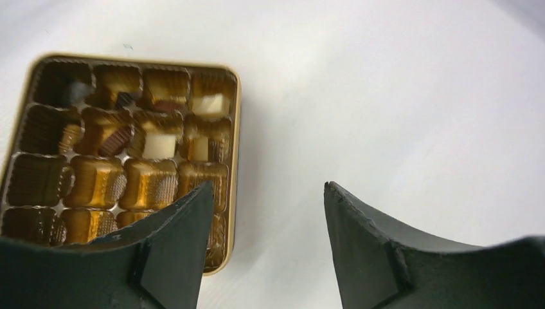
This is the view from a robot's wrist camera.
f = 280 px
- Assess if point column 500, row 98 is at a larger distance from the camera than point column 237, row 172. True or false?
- true
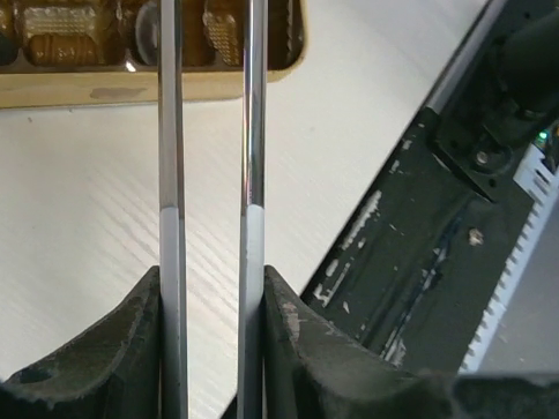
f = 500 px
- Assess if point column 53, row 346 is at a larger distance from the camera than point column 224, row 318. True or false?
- false
